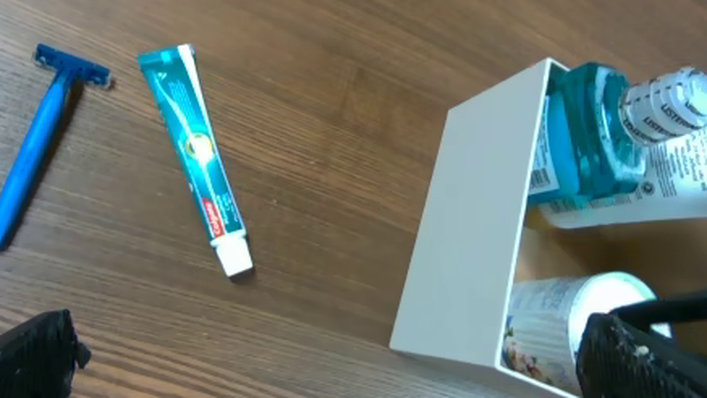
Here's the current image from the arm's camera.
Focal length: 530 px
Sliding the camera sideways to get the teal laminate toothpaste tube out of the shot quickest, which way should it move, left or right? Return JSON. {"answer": "right"}
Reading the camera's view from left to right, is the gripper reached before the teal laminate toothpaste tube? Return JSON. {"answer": "no"}
